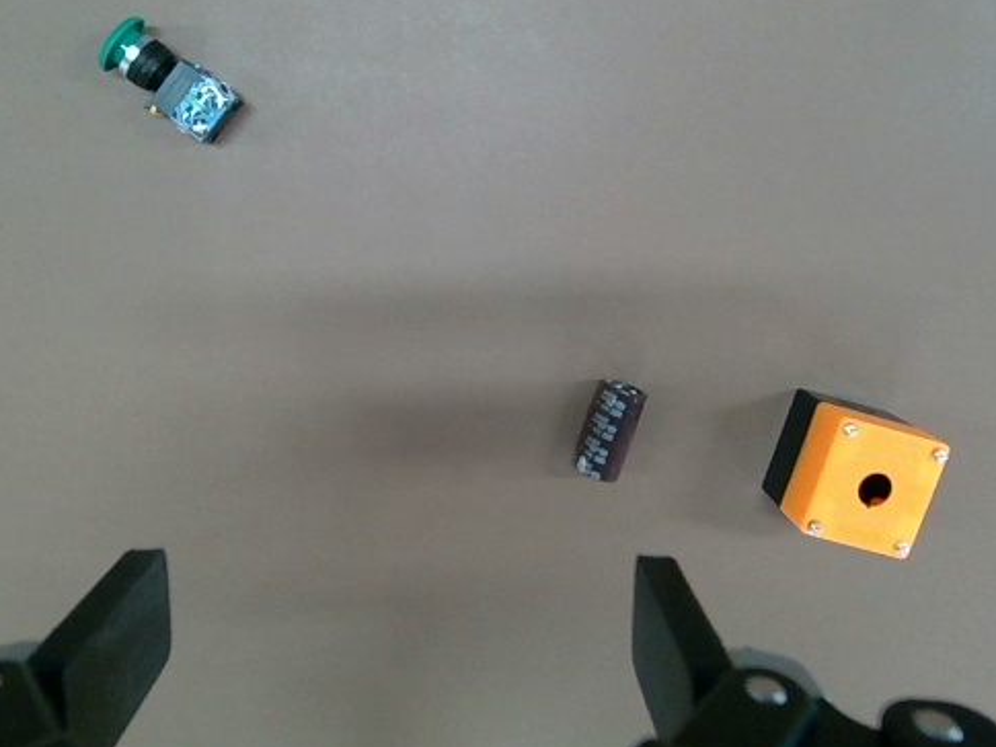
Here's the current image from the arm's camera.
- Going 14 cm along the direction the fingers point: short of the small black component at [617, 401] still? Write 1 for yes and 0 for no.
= 1
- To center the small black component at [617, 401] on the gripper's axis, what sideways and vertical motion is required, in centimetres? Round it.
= right: 11, then down: 5
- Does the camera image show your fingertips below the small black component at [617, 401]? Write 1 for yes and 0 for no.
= 1
